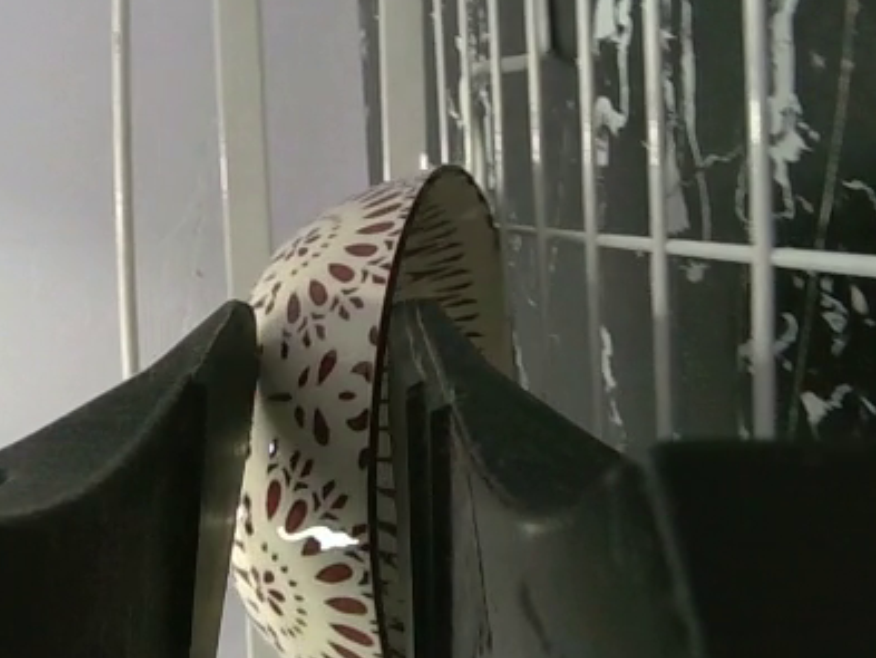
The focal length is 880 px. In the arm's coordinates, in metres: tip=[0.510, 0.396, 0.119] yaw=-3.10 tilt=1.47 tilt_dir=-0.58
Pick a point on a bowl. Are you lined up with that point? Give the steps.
Bowl: at (322, 589)
Going straight down, the gripper lands at: (324, 318)
Gap right in the picture ~ 0.024 m
Gap up in the picture ~ -0.036 m
Picture right, in the arm's axes = (cos(yaw), sin(yaw)) = (cos(-3.10), sin(-3.10)) = (-0.999, -0.042)
Picture up, in the arm's axes = (-sin(yaw), cos(yaw)) = (0.042, -0.999)
Move = gap right * picture right + gap up * picture up = 0.024 * (-0.999, -0.042) + (-0.036) * (0.042, -0.999) = (-0.025, 0.035) m
New position = tip + move = (0.510, 0.396) + (-0.025, 0.035) = (0.485, 0.431) m
Distance to move = sqrt((-0.025)**2 + 0.035**2) = 0.043 m
Lined up (within 0.02 m)? 0.043 >= 0.02, so no
